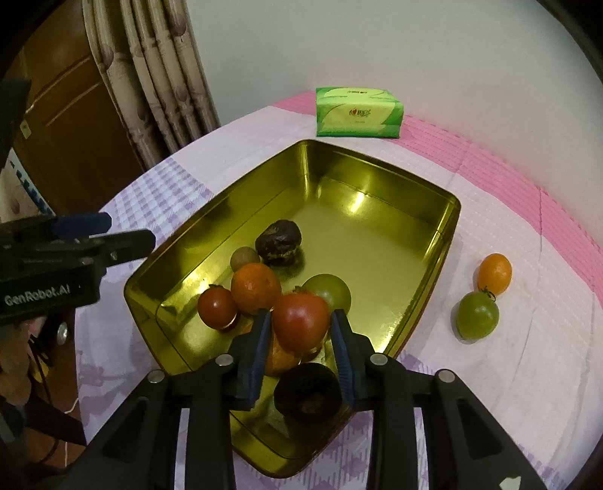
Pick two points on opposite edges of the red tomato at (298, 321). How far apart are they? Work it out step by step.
Real span ≈ 2.9 cm
Edge pixels: (271, 310), (326, 333)
Span in pixels = sqrt((326 - 271)^2 + (333 - 310)^2) = 60 px
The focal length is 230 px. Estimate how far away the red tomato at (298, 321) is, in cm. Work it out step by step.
Distance = focal length * real span / span in pixels = 230 * 2.9 / 60 = 11.1 cm
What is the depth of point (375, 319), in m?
0.159
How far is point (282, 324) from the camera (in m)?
0.107
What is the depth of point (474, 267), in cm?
17.2
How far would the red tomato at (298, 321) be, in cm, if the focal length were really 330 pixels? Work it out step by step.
Distance = focal length * real span / span in pixels = 330 * 2.9 / 60 = 15.9 cm
